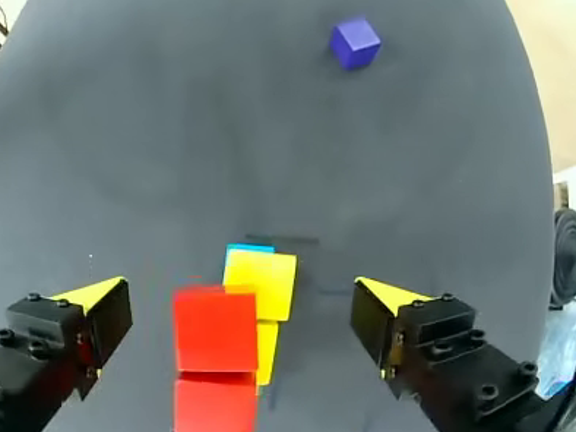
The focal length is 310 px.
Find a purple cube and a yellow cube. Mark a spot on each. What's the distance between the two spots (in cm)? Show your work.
Purple cube: at (354, 41), depth ~ 22.6 cm
Yellow cube: at (263, 273), depth ~ 12.7 cm
Difference in the image plane ~ 16.9 cm
Depth difference = 22.6 - 12.7 = 9.9 cm
Distance = sqrt(difference in the image plane**2 + depth difference**2) = sqrt(16.9**2 + 9.9**2) = 19.6 cm
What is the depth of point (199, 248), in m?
0.22
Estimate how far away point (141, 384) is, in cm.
19.4
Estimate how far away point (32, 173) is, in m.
0.24
